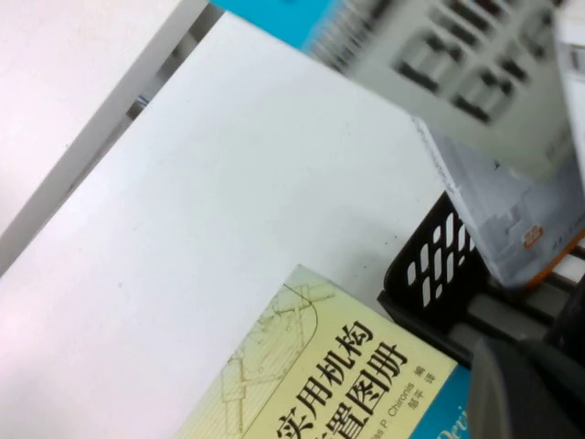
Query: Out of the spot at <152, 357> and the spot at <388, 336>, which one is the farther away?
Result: spot at <152, 357>
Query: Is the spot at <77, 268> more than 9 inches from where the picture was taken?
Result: yes
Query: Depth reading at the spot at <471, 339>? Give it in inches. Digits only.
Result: 13.9
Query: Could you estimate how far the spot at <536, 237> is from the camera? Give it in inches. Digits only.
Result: 12.5
